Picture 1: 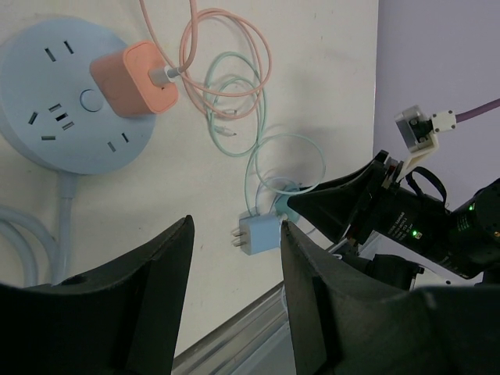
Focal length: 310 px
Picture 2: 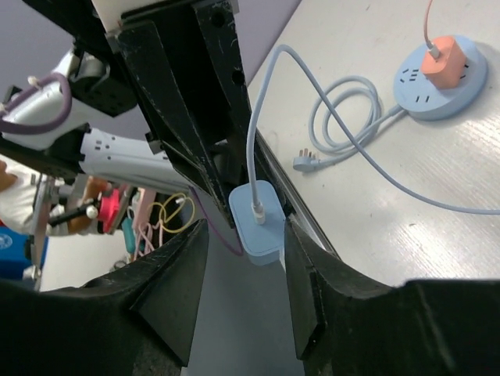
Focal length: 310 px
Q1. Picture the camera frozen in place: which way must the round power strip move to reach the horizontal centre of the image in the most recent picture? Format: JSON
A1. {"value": "left"}

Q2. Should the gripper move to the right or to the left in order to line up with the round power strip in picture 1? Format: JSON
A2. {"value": "left"}

